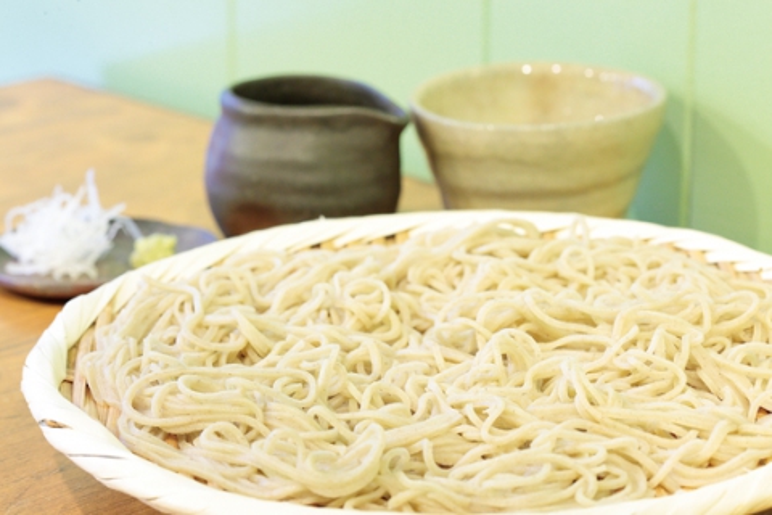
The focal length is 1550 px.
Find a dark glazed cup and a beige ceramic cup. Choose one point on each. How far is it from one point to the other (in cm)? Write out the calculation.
Dark glazed cup: pixel (303, 153), depth ≈ 57.3 cm
Beige ceramic cup: pixel (537, 137), depth ≈ 55.2 cm
Offset in the image plane ≈ 8.5 cm
Depth offset = 57.3 − 55.2 = 2.1 cm
Straight-line distance = √(offset in the image plane² + depth offset²) = √(8.5² + 2.1²) = 8.8 cm
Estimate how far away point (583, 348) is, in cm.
47.2
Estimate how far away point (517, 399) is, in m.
0.44
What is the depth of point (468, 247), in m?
0.52
